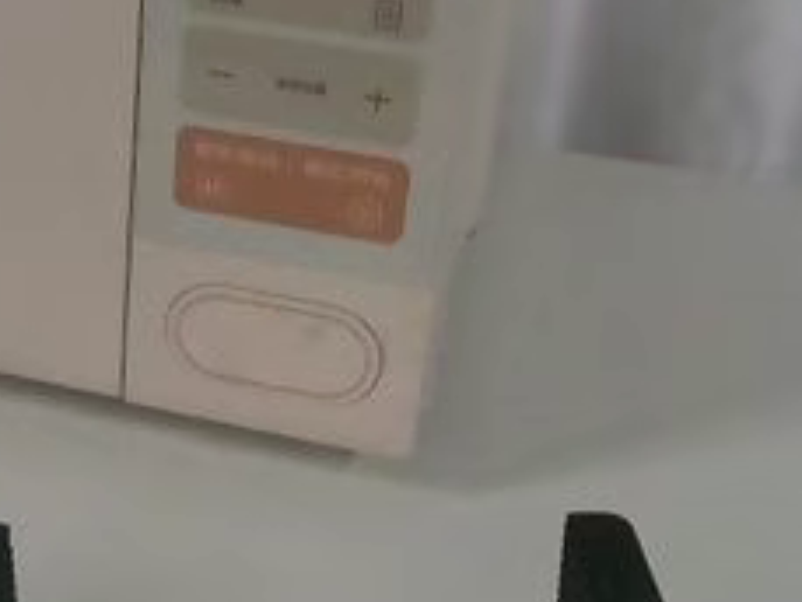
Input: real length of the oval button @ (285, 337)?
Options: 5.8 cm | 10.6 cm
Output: 5.8 cm
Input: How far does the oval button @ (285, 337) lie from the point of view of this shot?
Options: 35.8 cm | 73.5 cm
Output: 35.8 cm
